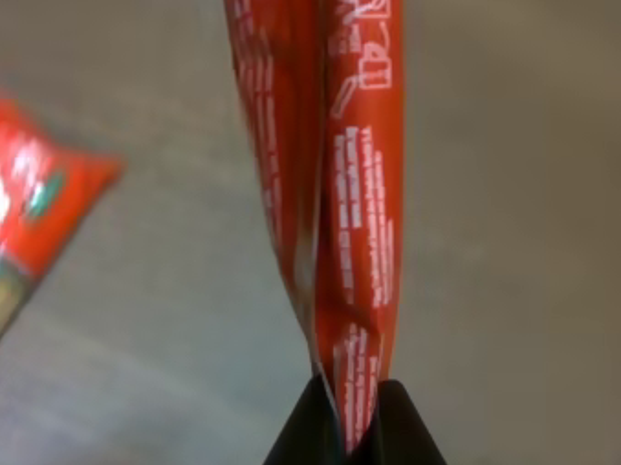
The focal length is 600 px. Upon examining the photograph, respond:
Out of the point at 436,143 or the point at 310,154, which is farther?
the point at 436,143

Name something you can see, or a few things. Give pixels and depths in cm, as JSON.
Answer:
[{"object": "red sachet", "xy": [332, 140], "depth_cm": 7.6}]

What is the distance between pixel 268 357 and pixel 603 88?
1.123 ft

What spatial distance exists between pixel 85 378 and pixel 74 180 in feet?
0.289

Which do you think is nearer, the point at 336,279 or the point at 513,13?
the point at 336,279

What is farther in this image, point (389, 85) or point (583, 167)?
point (583, 167)

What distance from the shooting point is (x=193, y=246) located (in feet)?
0.985

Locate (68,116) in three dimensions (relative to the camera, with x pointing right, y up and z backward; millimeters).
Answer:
(-119, 58, -304)

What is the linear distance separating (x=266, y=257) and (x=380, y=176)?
0.236m

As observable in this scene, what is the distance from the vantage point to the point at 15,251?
253 mm

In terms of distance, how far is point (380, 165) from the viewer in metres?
0.077

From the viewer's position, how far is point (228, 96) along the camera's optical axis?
34.0 centimetres

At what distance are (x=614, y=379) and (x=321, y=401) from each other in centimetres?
33.7

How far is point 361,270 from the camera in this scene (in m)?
0.079

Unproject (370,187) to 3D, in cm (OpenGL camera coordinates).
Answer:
(0.8, 0.6, -7.7)

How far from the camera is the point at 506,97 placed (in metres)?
0.420

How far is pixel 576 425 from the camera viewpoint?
0.334 metres

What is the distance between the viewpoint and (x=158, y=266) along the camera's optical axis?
29.1 cm
